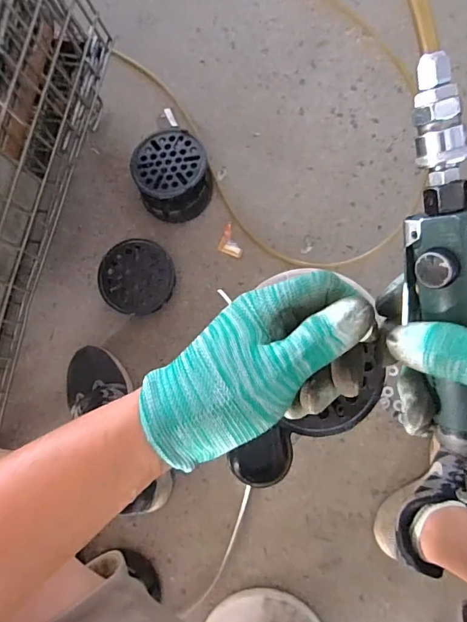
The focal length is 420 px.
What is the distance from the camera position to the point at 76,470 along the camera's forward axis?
0.699ft

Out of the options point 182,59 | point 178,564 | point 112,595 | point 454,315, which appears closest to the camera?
point 454,315

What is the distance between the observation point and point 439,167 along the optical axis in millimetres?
207

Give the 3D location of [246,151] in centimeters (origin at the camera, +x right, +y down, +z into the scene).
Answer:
(2.4, -29.4, 77.5)

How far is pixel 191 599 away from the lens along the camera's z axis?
67.8 centimetres

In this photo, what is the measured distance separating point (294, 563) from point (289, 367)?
602 millimetres

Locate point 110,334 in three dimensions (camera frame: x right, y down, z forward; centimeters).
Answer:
(-22.4, 4.3, 76.1)

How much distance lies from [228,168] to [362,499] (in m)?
0.615

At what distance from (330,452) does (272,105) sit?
63.2cm

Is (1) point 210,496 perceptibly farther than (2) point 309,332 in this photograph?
Yes

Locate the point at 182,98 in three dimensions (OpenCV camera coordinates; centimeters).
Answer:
(-9.6, -40.4, 79.7)

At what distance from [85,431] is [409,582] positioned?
655 mm

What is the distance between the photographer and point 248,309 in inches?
9.45

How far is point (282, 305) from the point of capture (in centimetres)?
24.0

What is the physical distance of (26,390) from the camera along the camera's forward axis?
0.742 meters

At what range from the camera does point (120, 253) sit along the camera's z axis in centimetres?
74.6

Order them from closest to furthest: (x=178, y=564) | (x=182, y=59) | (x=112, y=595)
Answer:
(x=112, y=595) → (x=178, y=564) → (x=182, y=59)

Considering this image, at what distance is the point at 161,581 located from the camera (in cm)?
69.3

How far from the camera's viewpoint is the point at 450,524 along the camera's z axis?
20.57 inches

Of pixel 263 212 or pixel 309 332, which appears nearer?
pixel 309 332

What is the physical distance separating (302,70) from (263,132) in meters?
0.140

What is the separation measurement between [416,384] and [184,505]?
0.578 meters

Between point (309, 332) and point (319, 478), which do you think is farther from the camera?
point (319, 478)
